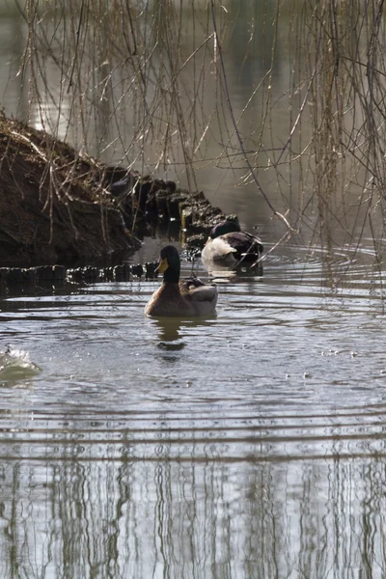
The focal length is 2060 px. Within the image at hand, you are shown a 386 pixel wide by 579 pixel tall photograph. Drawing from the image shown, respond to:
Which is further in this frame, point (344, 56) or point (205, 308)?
point (205, 308)

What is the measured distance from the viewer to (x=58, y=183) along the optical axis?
25.5ft

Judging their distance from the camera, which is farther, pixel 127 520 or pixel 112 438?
pixel 112 438

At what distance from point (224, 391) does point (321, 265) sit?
10680 mm

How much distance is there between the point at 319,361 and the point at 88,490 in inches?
210

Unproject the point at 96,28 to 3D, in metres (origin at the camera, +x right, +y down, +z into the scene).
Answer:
(-0.38, -1.01, 7.99)

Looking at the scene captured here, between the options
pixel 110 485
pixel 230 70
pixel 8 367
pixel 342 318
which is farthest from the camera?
pixel 230 70

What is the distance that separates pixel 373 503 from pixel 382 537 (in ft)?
2.16

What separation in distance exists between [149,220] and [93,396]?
19098 mm

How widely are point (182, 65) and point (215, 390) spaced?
13.3ft

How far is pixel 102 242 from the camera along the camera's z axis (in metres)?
26.0

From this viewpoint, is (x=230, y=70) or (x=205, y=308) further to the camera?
(x=230, y=70)

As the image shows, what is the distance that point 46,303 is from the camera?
18922 mm

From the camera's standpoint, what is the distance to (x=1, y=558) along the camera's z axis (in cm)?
767

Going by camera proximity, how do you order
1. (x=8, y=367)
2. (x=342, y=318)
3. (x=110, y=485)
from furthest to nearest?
(x=342, y=318) > (x=8, y=367) > (x=110, y=485)

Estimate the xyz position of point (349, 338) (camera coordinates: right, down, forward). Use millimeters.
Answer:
(1187, 369, 15633)

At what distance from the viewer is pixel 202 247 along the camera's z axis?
27312 millimetres

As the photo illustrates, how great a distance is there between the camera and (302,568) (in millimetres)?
7418

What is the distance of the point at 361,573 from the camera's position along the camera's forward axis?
7.30 m

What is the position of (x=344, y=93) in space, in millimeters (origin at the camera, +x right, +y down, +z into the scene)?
(579, -753, 7914)

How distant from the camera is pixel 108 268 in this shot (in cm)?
2289

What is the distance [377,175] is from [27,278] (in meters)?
13.9

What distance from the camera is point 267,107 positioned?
8.45 meters
